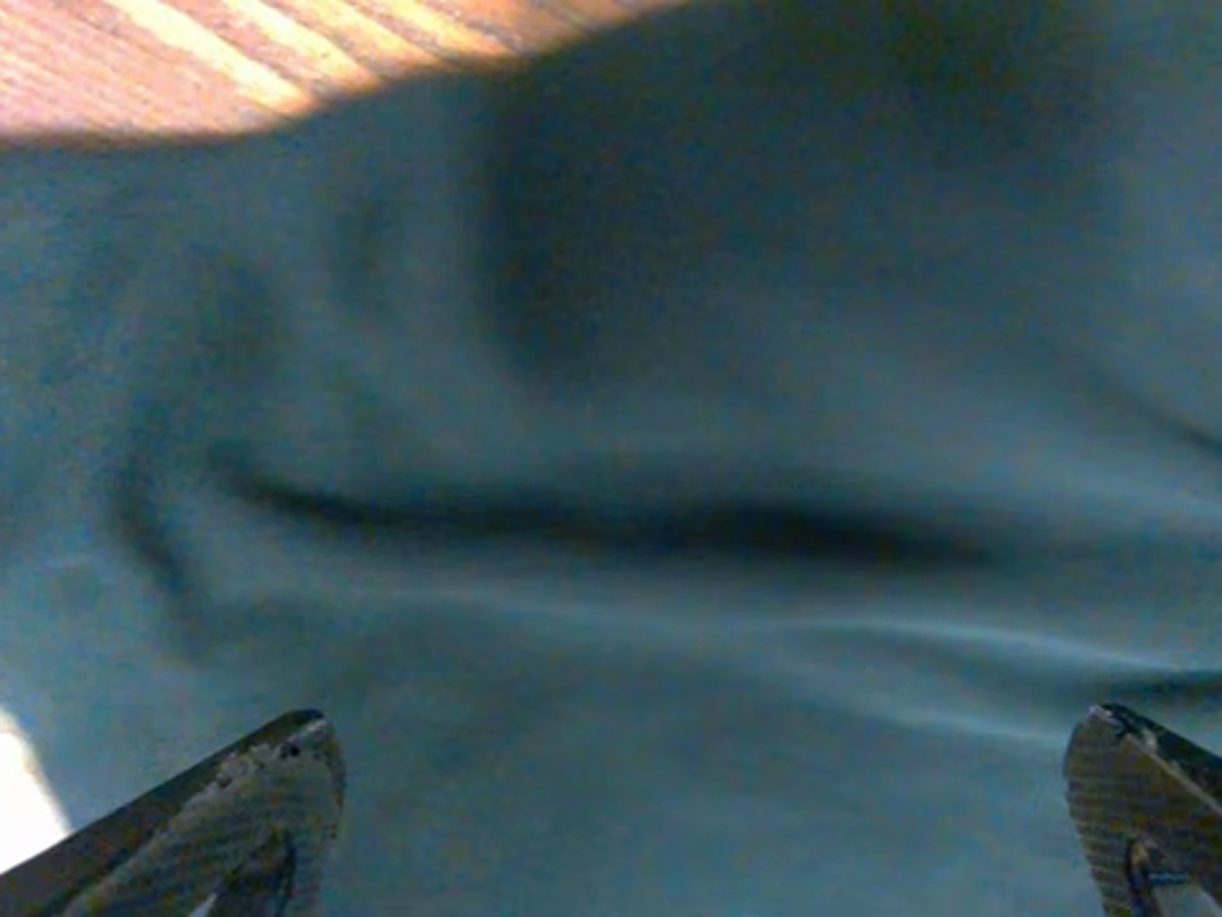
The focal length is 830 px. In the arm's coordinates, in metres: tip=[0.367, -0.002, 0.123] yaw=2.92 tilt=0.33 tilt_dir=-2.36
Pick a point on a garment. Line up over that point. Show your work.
Garment: at (795, 385)
Going straight down, the gripper lands at: (616, 497)
Offset right in the image ≈ 0.049 m
Offset up in the image ≈ 0.031 m
Image right, in the arm's axes = (cos(yaw), sin(yaw)) = (cos(2.92), sin(2.92)) = (-0.976, 0.220)
Image up, in the arm's axes = (-sin(yaw), cos(yaw)) = (-0.220, -0.976)
Move = offset right * image right + offset up * image up = 0.049 * (-0.976, 0.220) + 0.031 * (-0.220, -0.976) = (-0.055, -0.019) m
Target = tip + move = (0.367, -0.002) + (-0.055, -0.019) = (0.312, -0.021) m
Length of the move = sqrt((-0.055)^2 + (-0.019)^2) = 0.058 m
Lined up already (within 0.02 m)? 0.058 >= 0.02, so no
